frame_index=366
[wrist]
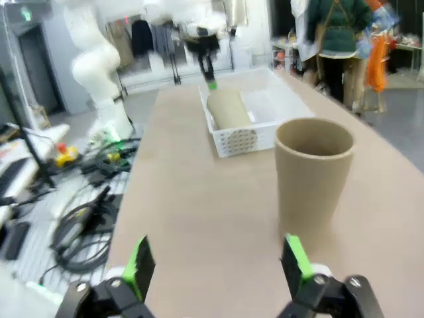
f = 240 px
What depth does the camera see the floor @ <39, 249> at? 51.5 centimetres
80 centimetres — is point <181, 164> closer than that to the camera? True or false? True
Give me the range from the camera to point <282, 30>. 350.7 centimetres
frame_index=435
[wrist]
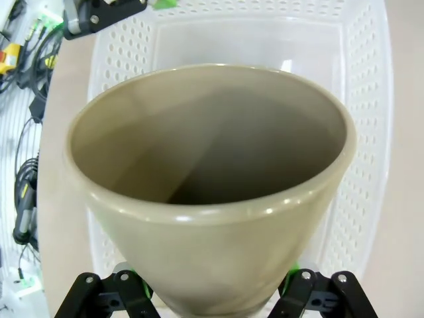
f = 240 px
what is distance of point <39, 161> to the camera 28.9 centimetres
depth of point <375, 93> 12.9 centimetres
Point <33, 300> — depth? 40.7 centimetres
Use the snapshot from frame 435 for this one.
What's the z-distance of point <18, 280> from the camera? 43.5 centimetres
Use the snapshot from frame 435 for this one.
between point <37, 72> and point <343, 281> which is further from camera Point <37, 72>
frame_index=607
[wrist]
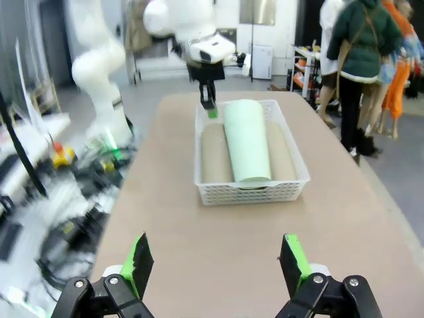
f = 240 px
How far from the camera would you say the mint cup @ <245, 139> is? 42.4 centimetres
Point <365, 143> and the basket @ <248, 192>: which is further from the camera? Point <365, 143>
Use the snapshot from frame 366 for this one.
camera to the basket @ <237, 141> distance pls 47.2 centimetres
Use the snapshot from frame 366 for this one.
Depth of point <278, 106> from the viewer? 63.2 centimetres
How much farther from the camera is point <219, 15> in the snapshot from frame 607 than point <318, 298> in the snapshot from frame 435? 313.8 centimetres
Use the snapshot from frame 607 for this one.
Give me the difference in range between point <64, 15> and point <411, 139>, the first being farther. 75.8 centimetres
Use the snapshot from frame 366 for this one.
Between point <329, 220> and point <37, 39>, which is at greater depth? Point <37, 39>
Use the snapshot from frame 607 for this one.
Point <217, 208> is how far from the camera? 46.9 centimetres
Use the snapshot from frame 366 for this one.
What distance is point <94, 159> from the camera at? 79.1 centimetres
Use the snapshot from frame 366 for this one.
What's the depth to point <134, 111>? 315.9 centimetres
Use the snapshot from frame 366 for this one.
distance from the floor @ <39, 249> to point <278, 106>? 78.0 centimetres
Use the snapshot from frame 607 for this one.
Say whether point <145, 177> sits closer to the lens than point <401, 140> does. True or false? True
